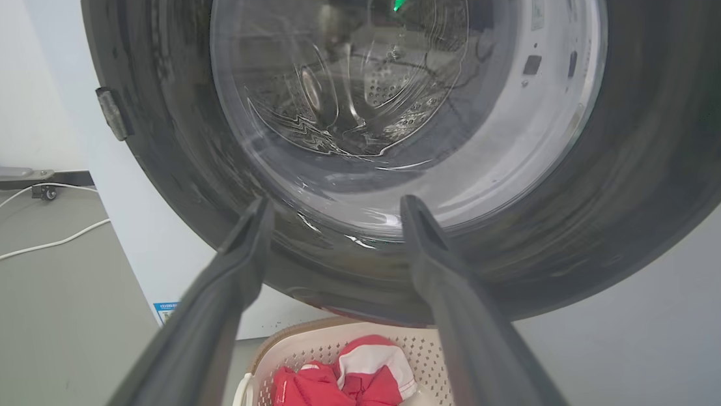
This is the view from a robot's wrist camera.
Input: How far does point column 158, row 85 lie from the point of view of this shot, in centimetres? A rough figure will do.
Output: 27 centimetres
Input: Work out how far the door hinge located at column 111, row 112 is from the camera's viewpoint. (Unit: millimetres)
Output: 265 millimetres
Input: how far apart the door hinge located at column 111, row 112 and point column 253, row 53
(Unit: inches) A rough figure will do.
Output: 5 inches
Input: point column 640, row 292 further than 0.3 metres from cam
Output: yes
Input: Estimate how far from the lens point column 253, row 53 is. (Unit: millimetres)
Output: 302 millimetres
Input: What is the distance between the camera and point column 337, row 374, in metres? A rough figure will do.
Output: 0.46 metres
